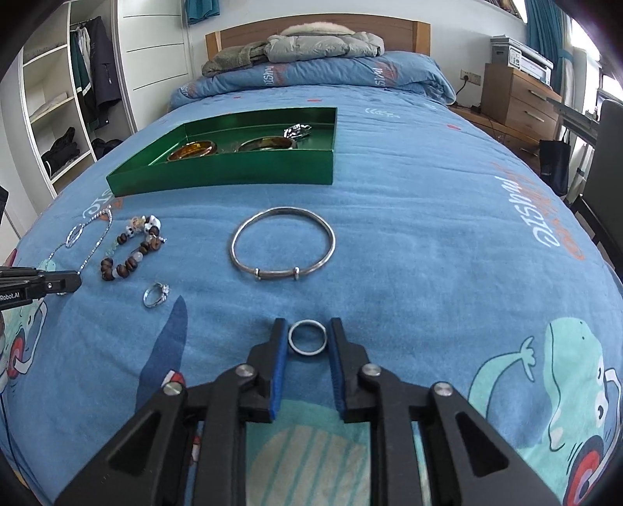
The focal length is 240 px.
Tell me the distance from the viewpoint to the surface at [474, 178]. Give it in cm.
I'd say 22.7 centimetres.

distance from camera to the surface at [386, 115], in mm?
Approximately 447 millimetres.

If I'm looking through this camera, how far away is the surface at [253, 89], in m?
About 0.980 metres.

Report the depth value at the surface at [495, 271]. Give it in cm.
Estimated at 13.1 centimetres.

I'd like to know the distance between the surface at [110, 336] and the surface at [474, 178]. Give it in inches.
About 15.1 inches.

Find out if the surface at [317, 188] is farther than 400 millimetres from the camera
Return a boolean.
False

